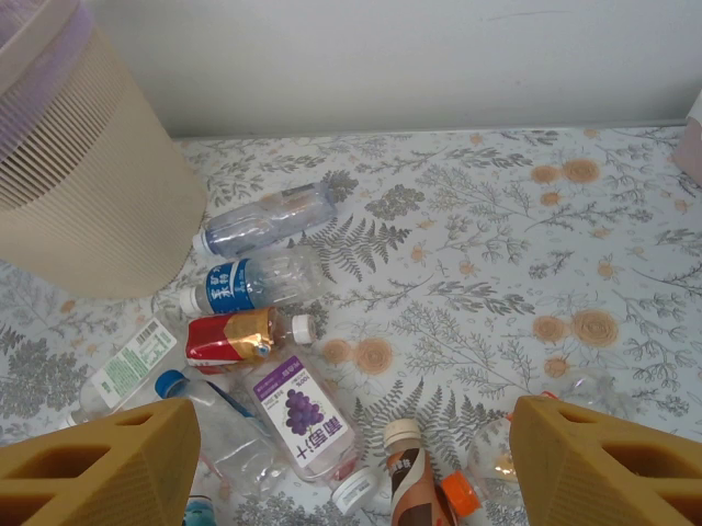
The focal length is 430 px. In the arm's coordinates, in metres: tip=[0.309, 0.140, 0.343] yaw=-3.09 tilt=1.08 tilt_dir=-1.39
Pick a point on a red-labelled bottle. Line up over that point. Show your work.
Red-labelled bottle: at (236, 338)
Going straight down, the gripper lands at: (446, 517)
Gap right in the image ≈ -0.187 m
Gap up in the image ≈ 0.159 m
Image right, in the arm's axes = (cos(yaw), sin(yaw)) = (cos(-3.09), sin(-3.09)) = (-0.999, -0.052)
Image up, in the arm's axes = (-sin(yaw), cos(yaw)) = (0.052, -0.999)
Move = gap right * image right + gap up * image up = -0.187 * (-0.999, -0.052) + 0.159 * (0.052, -0.999) = (0.195, -0.149) m
Target = tip + move = (0.309, 0.140) + (0.195, -0.149) = (0.504, -0.009) m
Distance to move = sqrt(0.195^2 + (-0.149)^2) = 0.245 m
Lined up before the move (within 0.02 m)? 0.245 >= 0.02, so no
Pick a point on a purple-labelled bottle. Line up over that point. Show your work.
Purple-labelled bottle: at (302, 415)
Going straight down, the gripper lands at: (446, 517)
Gap right in the image ≈ -0.119 m
Gap up in the image ≈ 0.083 m
Image right, in the arm's axes = (cos(yaw), sin(yaw)) = (cos(-3.09), sin(-3.09)) = (-0.999, -0.052)
Image up, in the arm's axes = (-sin(yaw), cos(yaw)) = (0.052, -0.999)
Move = gap right * image right + gap up * image up = -0.119 * (-0.999, -0.052) + 0.083 * (0.052, -0.999) = (0.123, -0.077) m
Target = tip + move = (0.309, 0.140) + (0.123, -0.077) = (0.432, 0.063) m
Distance to move = sqrt(0.123^2 + (-0.077)^2) = 0.145 m
Lined up before the move (within 0.02 m)? 0.145 >= 0.02, so no
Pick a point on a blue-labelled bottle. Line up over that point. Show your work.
Blue-labelled bottle: at (252, 283)
Going straight down, the gripper lands at: (446, 517)
Gap right in the image ≈ -0.178 m
Gap up in the image ≈ 0.222 m
Image right, in the arm's axes = (cos(yaw), sin(yaw)) = (cos(-3.09), sin(-3.09)) = (-0.999, -0.052)
Image up, in the arm's axes = (-sin(yaw), cos(yaw)) = (0.052, -0.999)
Move = gap right * image right + gap up * image up = -0.178 * (-0.999, -0.052) + 0.222 * (0.052, -0.999) = (0.189, -0.213) m
Target = tip + move = (0.309, 0.140) + (0.189, -0.213) = (0.498, -0.073) m
Distance to move = sqrt(0.189^2 + (-0.213)^2) = 0.285 m
Lined up before the move (within 0.02 m)? 0.285 >= 0.02, so no
